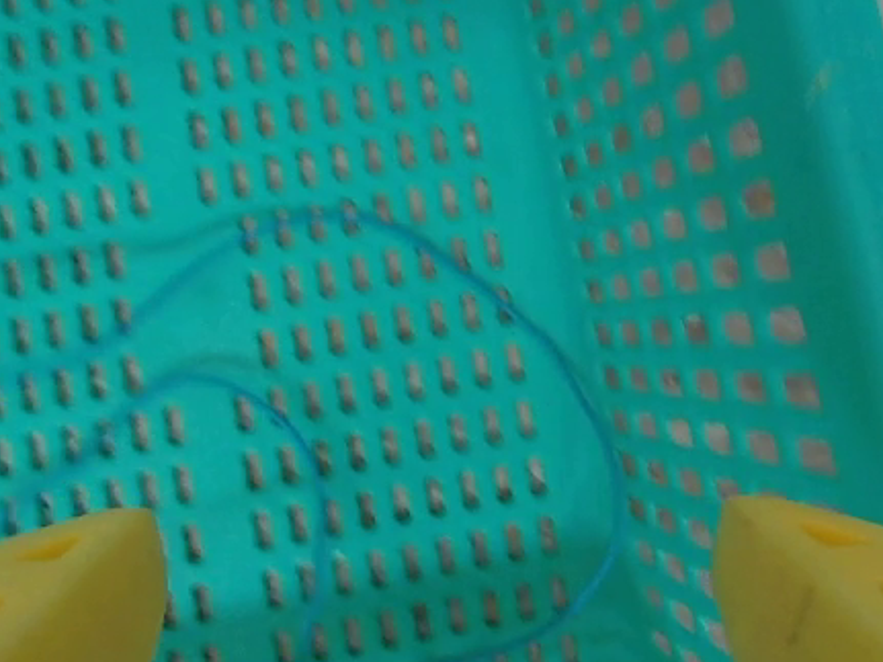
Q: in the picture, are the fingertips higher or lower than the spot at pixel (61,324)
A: lower
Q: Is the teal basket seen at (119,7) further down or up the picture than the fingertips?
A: up
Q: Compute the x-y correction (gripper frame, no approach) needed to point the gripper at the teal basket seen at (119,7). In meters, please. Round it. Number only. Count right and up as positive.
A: -0.09, 0.04
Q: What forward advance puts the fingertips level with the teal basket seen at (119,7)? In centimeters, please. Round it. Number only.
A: 16
